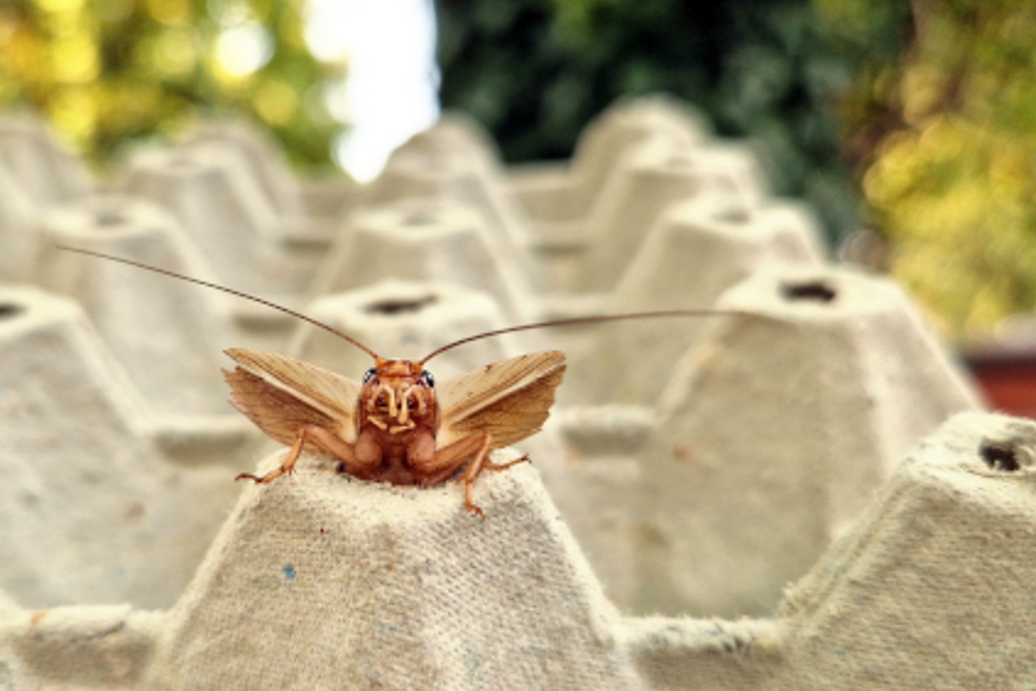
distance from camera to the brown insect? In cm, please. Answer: 11.3 cm
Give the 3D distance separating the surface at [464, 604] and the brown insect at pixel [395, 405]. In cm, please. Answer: 2.0 cm
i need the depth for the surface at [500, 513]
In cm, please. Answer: 12.3 cm
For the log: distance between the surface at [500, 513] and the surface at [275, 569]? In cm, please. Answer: 1.9 cm
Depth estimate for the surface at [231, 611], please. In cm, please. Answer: 12.8 cm
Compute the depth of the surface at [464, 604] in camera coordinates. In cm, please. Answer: 12.2 cm
